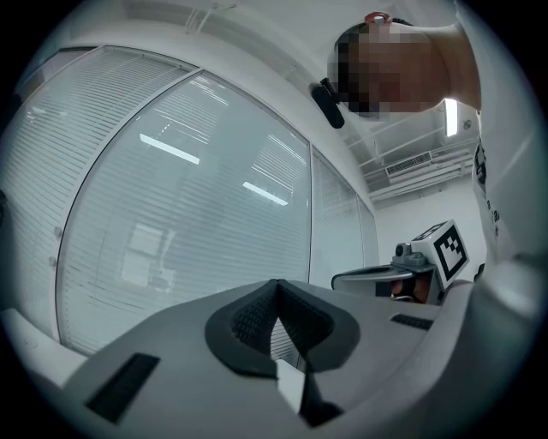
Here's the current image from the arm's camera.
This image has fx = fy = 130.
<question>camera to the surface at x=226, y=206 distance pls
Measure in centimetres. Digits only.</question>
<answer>48.5</answer>
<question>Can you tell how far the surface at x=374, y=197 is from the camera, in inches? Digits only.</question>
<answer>83.9</answer>
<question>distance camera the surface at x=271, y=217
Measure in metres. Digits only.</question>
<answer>0.607</answer>
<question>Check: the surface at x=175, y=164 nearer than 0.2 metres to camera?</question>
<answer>no</answer>
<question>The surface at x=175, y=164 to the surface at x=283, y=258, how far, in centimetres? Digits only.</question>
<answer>60.0</answer>
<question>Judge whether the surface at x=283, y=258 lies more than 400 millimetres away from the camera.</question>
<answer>yes</answer>
